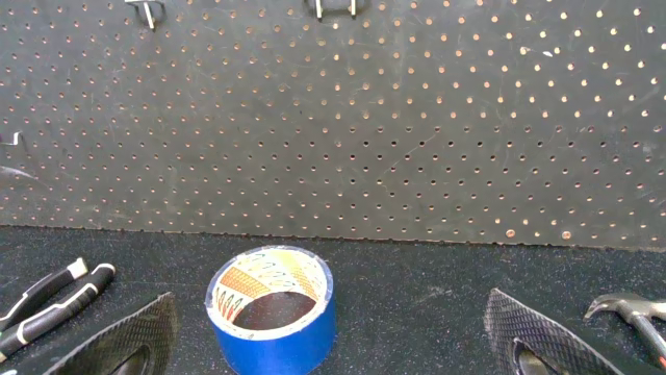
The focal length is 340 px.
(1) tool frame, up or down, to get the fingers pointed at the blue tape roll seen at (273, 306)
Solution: Down
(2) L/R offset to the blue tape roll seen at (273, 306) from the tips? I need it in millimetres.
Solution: Left 53 millimetres
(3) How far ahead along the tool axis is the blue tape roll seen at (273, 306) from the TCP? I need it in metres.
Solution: Approx. 0.137 metres
